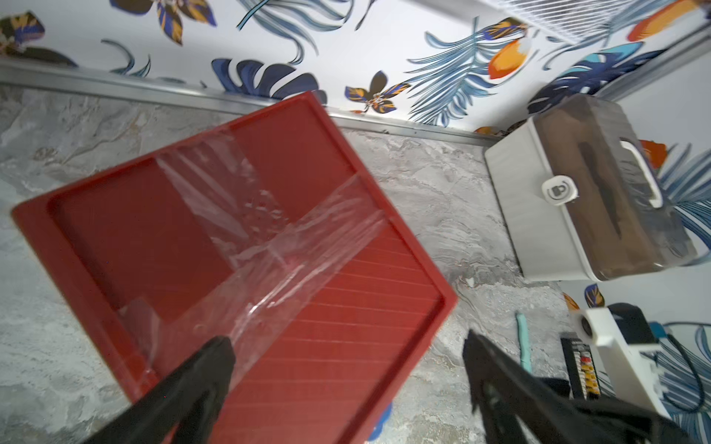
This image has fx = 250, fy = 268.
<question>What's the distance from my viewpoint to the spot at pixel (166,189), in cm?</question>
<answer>14.1 cm</answer>
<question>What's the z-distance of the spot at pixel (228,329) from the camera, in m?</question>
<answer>0.134 m</answer>
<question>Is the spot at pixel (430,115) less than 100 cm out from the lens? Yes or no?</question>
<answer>yes</answer>
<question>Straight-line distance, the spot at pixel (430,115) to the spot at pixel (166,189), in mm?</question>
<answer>562 mm</answer>
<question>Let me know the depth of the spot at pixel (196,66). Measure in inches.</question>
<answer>15.2 in</answer>
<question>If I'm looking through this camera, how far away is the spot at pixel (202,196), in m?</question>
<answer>0.148 m</answer>
